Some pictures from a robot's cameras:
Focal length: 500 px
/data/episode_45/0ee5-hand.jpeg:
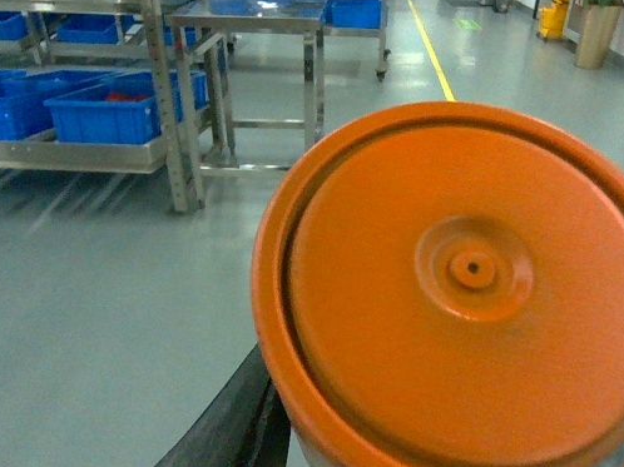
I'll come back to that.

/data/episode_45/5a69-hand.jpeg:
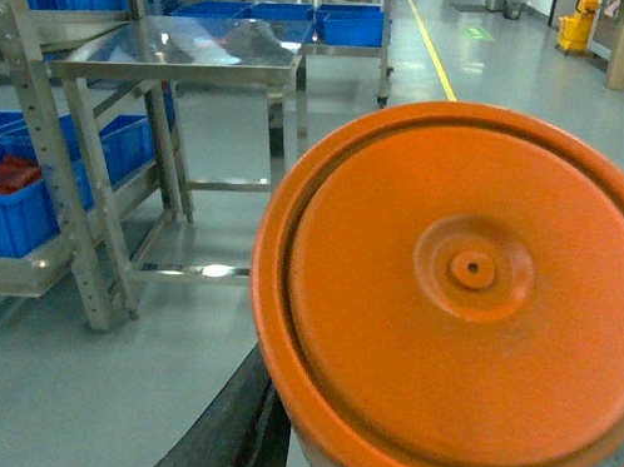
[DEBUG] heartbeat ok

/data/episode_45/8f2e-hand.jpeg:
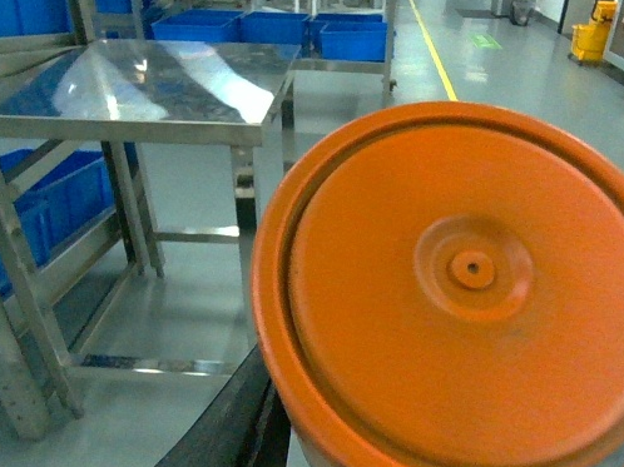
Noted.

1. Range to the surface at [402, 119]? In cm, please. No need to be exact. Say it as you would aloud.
Seven centimetres
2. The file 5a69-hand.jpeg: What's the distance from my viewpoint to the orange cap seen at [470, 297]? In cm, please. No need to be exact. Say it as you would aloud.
Seven centimetres
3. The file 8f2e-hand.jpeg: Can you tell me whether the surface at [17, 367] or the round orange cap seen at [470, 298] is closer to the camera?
The round orange cap seen at [470, 298]
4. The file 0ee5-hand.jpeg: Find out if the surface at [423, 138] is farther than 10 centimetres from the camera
No
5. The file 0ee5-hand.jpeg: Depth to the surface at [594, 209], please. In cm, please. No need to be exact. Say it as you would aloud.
Six centimetres
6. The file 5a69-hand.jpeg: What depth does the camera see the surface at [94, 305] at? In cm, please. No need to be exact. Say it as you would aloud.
One hundred forty-four centimetres
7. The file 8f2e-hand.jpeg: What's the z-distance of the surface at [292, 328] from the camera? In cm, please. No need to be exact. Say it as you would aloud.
Seven centimetres
